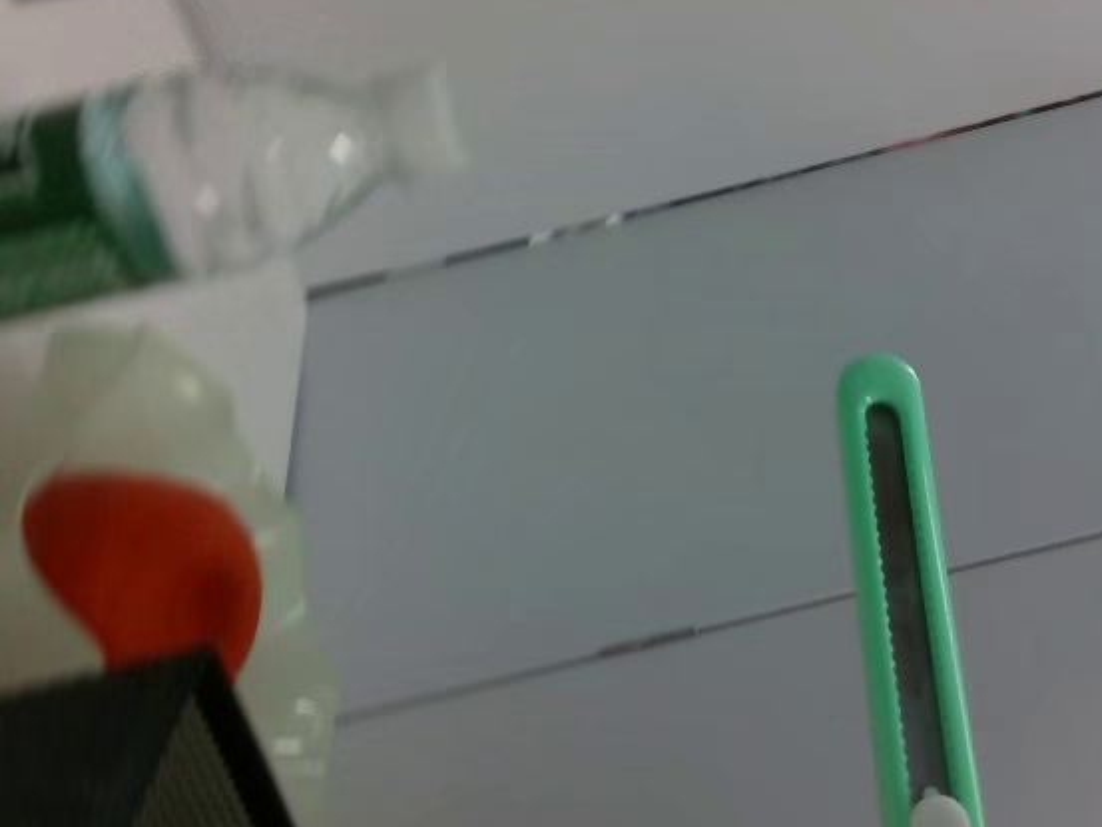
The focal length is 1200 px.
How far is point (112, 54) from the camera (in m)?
0.620
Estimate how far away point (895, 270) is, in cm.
77.3
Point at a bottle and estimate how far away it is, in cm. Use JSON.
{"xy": [192, 174], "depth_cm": 33.2}
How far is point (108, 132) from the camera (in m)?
0.330
